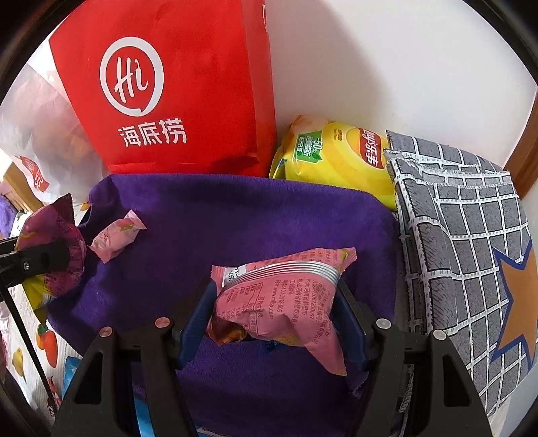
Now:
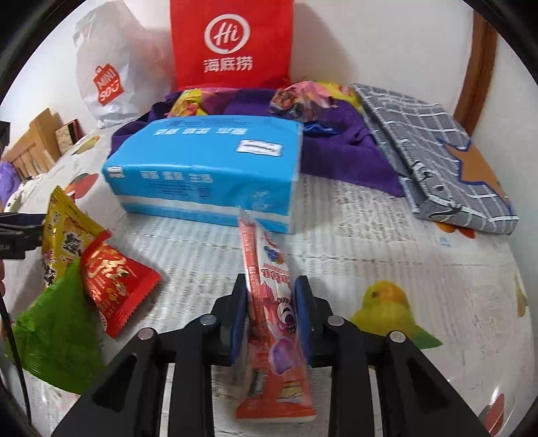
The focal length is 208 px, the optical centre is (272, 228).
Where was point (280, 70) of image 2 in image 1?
[238, 142]
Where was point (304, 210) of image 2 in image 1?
out of view
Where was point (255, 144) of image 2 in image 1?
out of view
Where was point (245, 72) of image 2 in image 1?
[180, 146]
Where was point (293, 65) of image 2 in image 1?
[278, 95]
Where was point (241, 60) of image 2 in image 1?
[167, 126]
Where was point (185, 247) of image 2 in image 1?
out of view
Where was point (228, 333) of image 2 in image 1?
on the gripper
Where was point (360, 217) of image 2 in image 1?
out of view
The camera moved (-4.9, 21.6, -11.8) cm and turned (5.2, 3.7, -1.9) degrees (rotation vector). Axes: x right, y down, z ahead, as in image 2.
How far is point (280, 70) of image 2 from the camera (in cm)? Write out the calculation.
Same point in image 1: (238, 142)
Lens distortion: too large to triangulate
Depth by eye ≈ 28.4 cm
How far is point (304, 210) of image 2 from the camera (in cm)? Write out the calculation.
Same point in image 1: out of view, so can't triangulate
Depth by eye ≈ 17.0 cm
